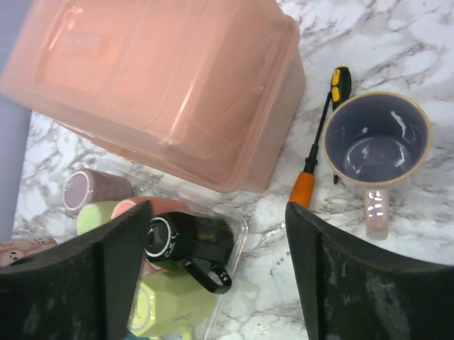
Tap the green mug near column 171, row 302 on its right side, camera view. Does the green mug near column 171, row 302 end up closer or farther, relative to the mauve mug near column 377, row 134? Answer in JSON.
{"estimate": "farther"}
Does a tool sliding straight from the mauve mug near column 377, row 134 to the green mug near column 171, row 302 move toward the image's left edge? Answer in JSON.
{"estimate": "yes"}
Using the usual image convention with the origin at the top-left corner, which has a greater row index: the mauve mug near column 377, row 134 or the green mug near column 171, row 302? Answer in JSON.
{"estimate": "the green mug"}
